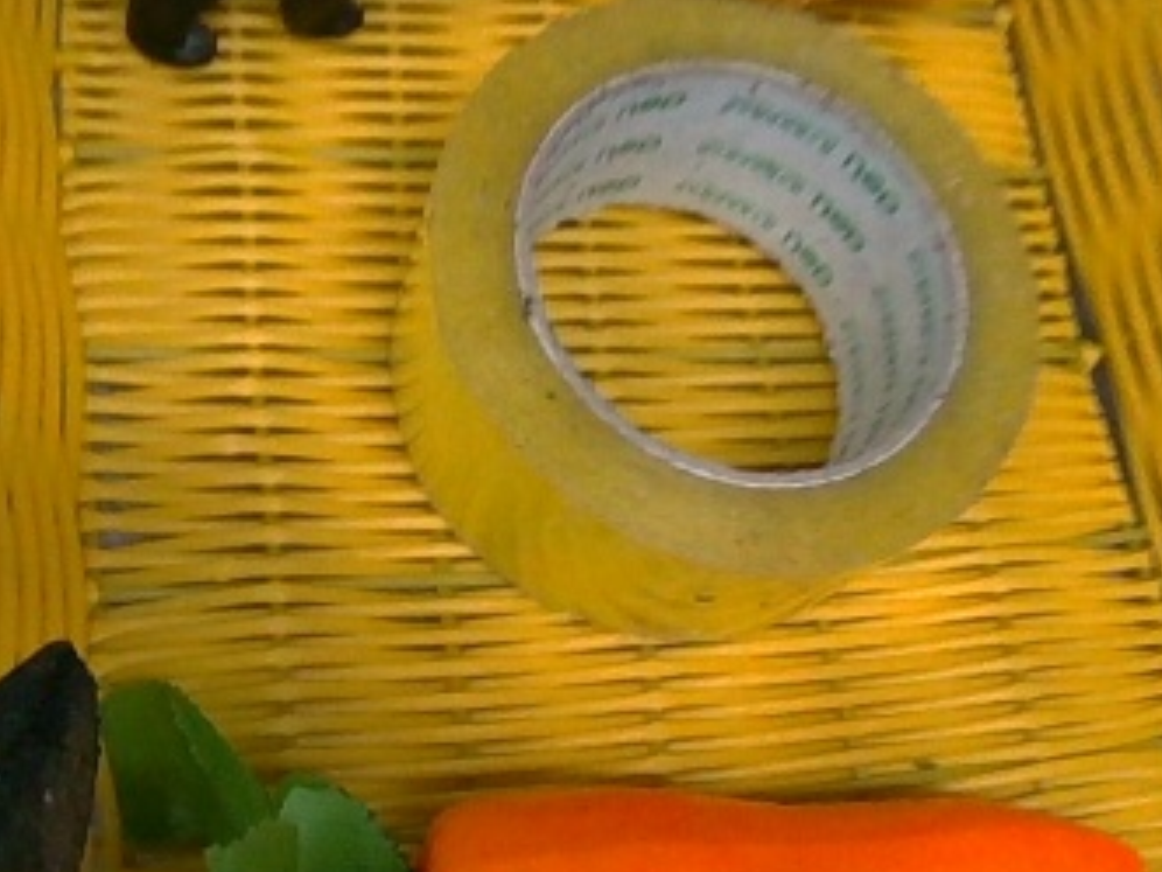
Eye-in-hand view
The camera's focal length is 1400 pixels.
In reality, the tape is four inches wide.
